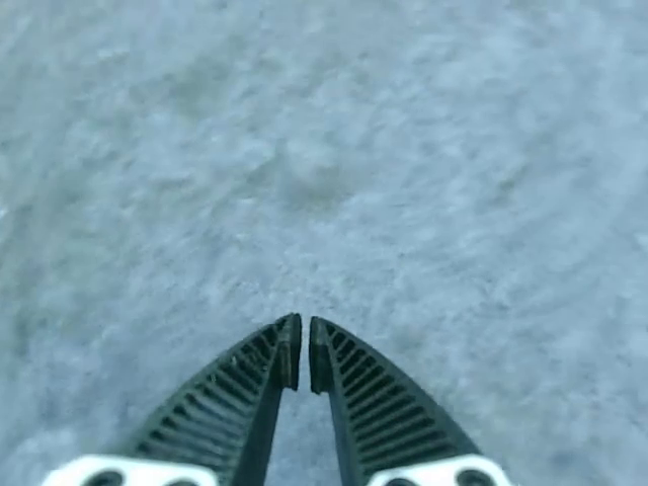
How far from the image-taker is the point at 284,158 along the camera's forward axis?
0.147 meters

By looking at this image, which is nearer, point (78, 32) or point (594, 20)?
point (594, 20)

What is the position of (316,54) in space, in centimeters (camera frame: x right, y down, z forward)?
(-0.6, -6.3, 15.1)

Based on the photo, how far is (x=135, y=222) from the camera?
150 millimetres

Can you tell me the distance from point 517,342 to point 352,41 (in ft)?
0.351

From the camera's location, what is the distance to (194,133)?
152mm

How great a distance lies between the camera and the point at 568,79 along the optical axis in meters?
0.139

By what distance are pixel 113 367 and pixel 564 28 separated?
176 millimetres

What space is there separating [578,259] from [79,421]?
158mm

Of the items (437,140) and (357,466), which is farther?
(437,140)

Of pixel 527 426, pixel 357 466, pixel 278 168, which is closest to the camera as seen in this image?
pixel 357 466

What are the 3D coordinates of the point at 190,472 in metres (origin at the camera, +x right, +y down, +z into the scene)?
(-0.023, 0.037, 0.074)

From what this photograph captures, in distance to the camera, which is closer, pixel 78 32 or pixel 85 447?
pixel 85 447

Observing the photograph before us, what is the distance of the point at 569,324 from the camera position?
0.128m

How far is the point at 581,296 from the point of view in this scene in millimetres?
129

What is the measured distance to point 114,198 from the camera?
152 mm

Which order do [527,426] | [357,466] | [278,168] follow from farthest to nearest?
[278,168] > [527,426] > [357,466]

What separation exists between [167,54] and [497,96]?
111 millimetres

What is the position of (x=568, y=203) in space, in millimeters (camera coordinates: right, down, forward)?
(68, -12, 133)

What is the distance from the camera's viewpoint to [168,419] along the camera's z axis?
8.8cm

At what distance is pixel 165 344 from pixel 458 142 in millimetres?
110

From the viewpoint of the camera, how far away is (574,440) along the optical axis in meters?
0.123

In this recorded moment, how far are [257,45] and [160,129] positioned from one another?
43mm
